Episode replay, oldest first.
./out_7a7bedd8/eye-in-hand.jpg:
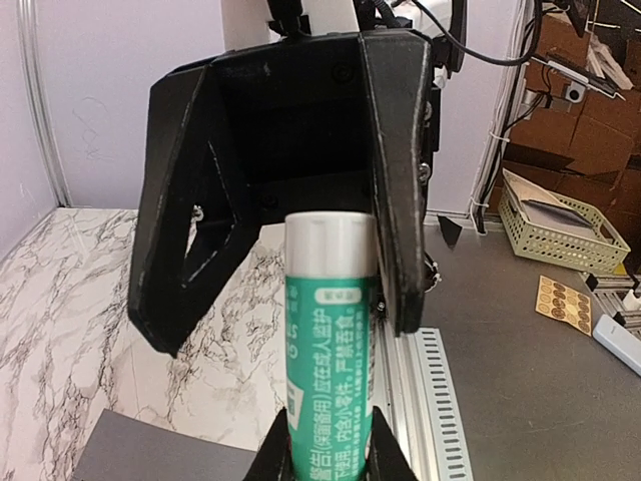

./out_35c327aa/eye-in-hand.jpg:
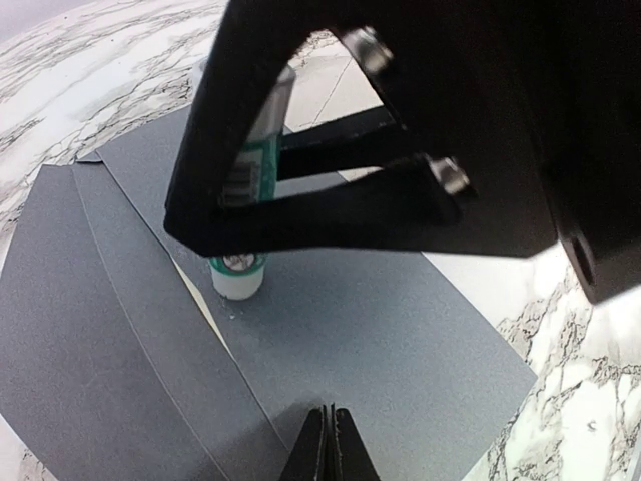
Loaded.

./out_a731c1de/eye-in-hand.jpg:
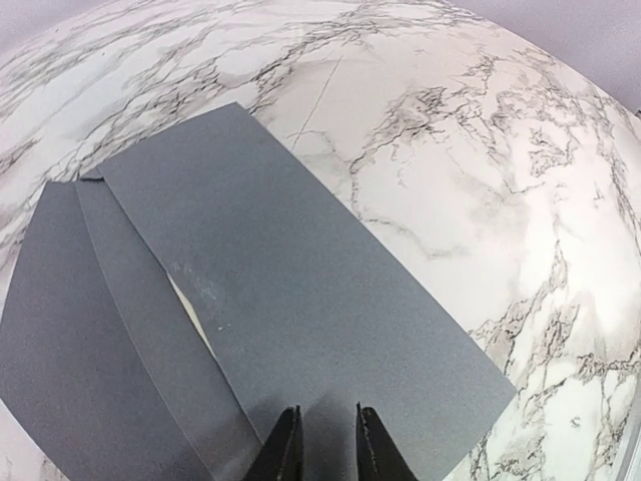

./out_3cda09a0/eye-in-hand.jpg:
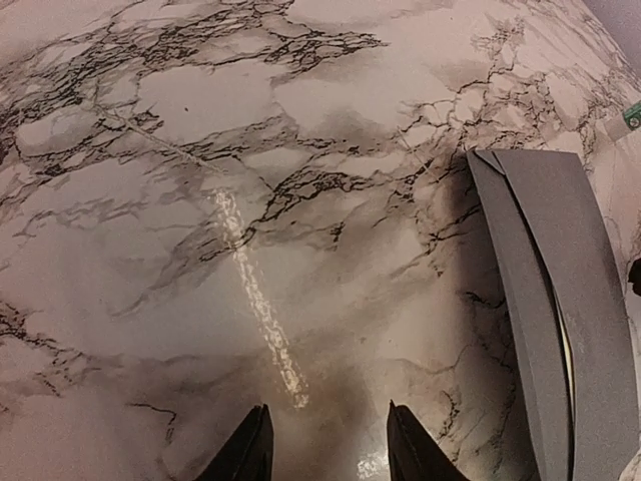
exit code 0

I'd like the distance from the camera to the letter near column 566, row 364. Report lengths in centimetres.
13 cm

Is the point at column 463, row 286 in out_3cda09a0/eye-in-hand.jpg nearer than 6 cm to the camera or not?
no

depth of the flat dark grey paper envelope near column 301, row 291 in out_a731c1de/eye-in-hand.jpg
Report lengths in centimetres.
13 cm

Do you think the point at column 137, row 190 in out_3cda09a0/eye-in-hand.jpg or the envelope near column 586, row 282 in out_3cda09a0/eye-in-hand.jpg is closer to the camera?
the point at column 137, row 190 in out_3cda09a0/eye-in-hand.jpg

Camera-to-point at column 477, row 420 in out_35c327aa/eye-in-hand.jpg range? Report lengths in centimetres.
10 cm

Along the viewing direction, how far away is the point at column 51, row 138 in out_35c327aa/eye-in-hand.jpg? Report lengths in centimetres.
15 cm

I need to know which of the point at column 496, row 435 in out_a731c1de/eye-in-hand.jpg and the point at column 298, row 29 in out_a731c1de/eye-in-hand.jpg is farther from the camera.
the point at column 298, row 29 in out_a731c1de/eye-in-hand.jpg

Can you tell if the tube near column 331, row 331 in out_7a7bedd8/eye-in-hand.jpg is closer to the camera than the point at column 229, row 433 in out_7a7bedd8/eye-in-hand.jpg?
yes

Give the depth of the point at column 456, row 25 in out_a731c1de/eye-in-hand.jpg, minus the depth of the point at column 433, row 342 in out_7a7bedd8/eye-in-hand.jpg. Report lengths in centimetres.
-9 cm

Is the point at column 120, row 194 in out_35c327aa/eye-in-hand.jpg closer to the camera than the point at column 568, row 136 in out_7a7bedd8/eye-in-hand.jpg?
yes

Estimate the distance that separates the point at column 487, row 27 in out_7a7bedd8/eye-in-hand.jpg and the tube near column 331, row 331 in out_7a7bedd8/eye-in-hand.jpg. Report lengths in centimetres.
67 cm

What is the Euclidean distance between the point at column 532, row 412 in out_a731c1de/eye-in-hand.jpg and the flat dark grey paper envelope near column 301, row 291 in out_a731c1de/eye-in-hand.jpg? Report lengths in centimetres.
11 cm

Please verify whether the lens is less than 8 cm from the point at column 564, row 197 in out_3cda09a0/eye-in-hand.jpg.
no

